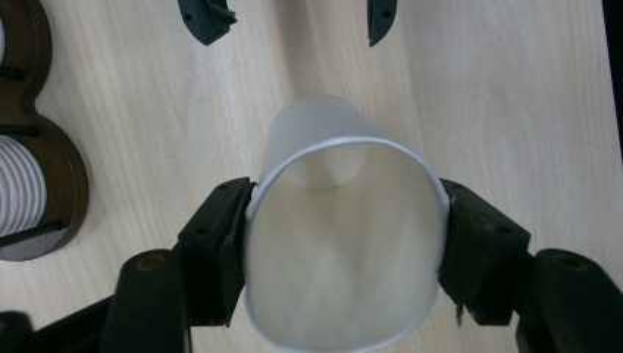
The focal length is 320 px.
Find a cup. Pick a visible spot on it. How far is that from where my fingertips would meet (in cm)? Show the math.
Where the fingertips would meet: pixel (339, 198), depth: about 11.4 cm
Cup: pixel (344, 237), depth: about 13.5 cm
Ahead = object depth - fingertip depth = 13.5 - 11.4 = 2.1 cm
Right of the fingertips: about 0.4 cm
Down from the fingertips: about 1.8 cm
Distance = sqrt(ahead^2 + right^2 + down^2) = sqrt(2.1^2 + 0.4^2 + 1.8^2) = 2.8 cm
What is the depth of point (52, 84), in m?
0.22
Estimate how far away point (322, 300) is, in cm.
10.1
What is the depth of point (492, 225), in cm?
6.9
